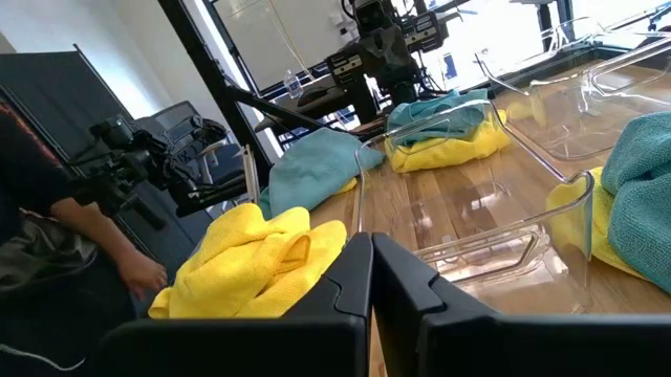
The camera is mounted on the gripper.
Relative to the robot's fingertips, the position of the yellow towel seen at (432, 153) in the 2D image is higher.
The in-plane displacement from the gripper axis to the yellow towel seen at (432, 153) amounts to 126mm to the right and 75mm down.
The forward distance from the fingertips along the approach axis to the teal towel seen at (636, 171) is 159mm.
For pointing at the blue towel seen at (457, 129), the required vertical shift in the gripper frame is down.
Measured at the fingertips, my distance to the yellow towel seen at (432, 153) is 432mm.
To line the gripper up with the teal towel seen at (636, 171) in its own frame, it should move 223mm to the right and 25mm down.
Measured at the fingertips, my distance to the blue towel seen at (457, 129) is 447mm.
